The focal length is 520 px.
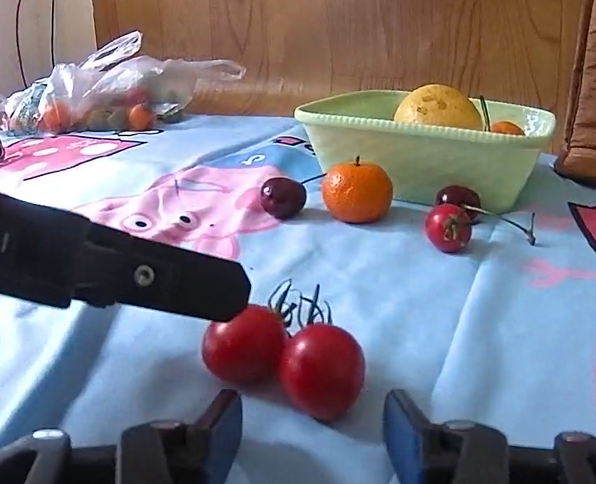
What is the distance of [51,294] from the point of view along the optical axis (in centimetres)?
10.5

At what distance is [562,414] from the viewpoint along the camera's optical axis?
163mm

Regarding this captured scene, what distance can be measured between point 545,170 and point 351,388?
35.6cm

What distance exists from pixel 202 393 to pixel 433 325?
9.7 centimetres

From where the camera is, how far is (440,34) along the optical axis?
21.58 inches

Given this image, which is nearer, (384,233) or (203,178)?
(384,233)

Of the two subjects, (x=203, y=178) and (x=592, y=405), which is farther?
(x=203, y=178)

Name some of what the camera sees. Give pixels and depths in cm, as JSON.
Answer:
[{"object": "green bowl", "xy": [429, 161], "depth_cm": 31.6}]

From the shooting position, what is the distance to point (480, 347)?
0.20 m

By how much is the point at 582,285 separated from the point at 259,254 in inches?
6.56

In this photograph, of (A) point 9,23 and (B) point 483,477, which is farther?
(A) point 9,23

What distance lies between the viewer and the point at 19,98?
62.3cm

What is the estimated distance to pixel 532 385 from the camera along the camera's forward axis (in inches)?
6.94

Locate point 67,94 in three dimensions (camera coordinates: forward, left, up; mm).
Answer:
(590, 280, 183)

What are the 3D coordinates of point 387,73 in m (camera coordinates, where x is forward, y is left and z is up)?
(0.598, -0.103, 0.198)

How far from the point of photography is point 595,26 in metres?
0.45

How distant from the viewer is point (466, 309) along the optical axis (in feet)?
0.73

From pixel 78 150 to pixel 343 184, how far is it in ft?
1.11
